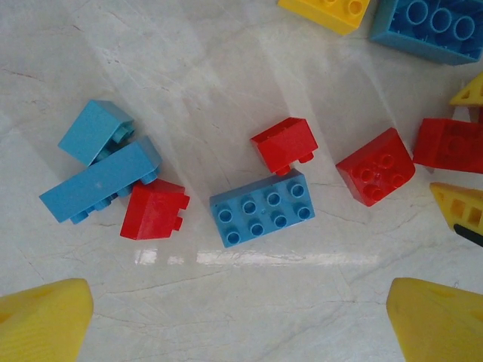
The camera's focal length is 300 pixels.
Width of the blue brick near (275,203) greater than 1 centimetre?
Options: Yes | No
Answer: Yes
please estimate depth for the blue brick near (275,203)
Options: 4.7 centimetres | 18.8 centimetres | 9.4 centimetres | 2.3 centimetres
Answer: 18.8 centimetres
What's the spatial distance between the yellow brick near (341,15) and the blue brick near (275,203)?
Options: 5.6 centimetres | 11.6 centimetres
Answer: 11.6 centimetres
